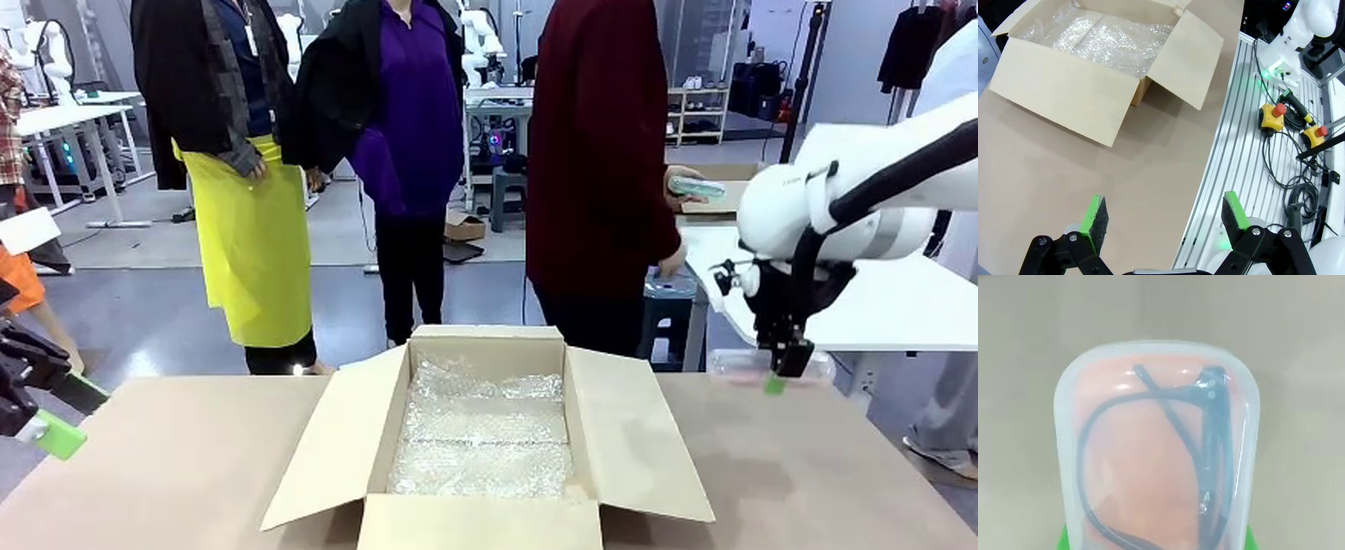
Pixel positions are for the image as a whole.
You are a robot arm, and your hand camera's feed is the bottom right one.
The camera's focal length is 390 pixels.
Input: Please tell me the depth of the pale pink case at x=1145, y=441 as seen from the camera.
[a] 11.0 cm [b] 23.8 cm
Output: a
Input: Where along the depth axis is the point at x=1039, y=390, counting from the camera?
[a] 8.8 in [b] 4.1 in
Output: a
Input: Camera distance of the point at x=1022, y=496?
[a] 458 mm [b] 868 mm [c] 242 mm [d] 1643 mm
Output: c
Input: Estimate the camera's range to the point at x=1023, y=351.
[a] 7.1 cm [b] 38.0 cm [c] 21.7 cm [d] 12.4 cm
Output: c
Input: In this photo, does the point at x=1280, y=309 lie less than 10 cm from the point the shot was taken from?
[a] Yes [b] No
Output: b
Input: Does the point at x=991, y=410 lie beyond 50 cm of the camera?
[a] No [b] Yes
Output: a
